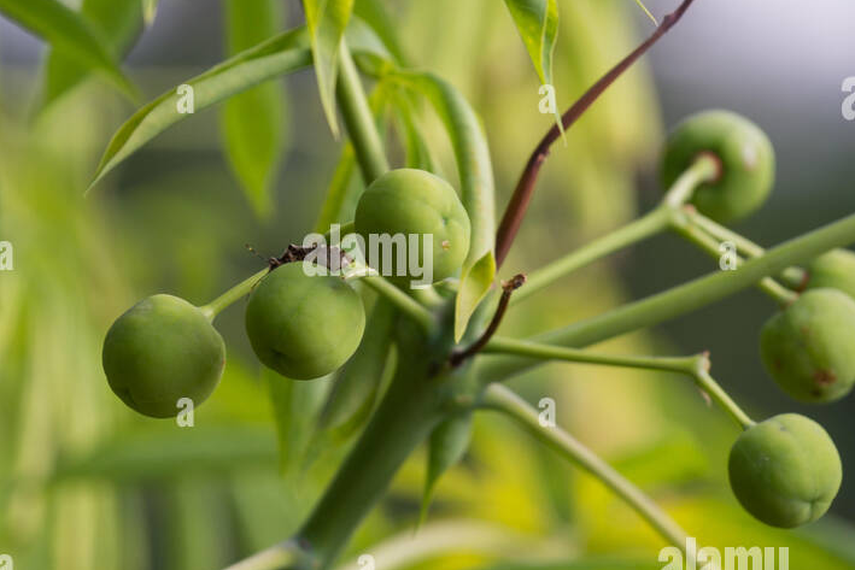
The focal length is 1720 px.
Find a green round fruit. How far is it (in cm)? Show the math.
Position in the image: (163, 356)
Edge pixels: (106, 377), (220, 335)
Size in pixels = sqrt((220 - 106)^2 + (377 - 335)^2) = 121 px
Actual size: about 2.1 cm
Depth = focal length * actual size / size in pixels = 1720 * 2.1 / 121 = 29.9 cm
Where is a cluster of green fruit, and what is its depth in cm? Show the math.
Position in the image: (795, 333)
Edge pixels: (742, 117), (826, 509)
Size in pixels = sqrt((826 - 742)^2 + (509 - 117)^2) = 401 px
Actual size: about 7.7 cm
Depth = focal length * actual size / size in pixels = 1720 * 7.7 / 401 = 33.0 cm
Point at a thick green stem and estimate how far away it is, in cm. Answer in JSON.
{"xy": [327, 540], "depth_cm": 35.3}
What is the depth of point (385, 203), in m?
0.294
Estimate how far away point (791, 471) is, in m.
0.317
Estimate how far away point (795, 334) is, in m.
0.330
